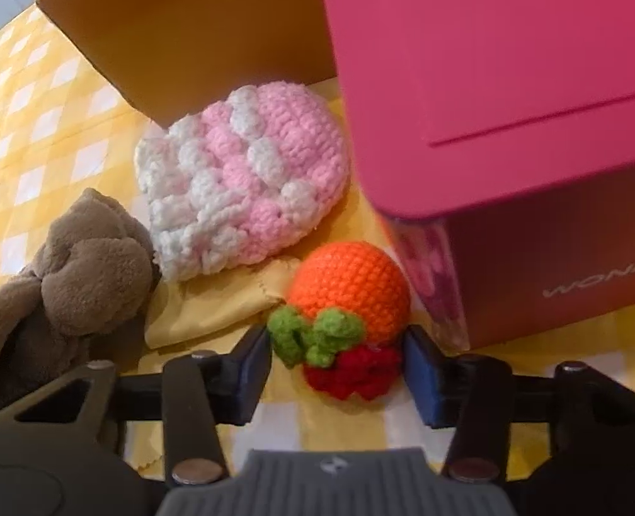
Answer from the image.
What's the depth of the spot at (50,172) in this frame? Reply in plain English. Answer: About 33 cm.
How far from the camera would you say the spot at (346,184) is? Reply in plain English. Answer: Somewhere near 20 cm.
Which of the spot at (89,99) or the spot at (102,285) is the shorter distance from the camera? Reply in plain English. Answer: The spot at (102,285) sits closer.
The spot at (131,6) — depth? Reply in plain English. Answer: It's about 17 cm away.
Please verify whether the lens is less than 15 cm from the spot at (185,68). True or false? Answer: false
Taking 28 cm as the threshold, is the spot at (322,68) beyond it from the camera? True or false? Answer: false
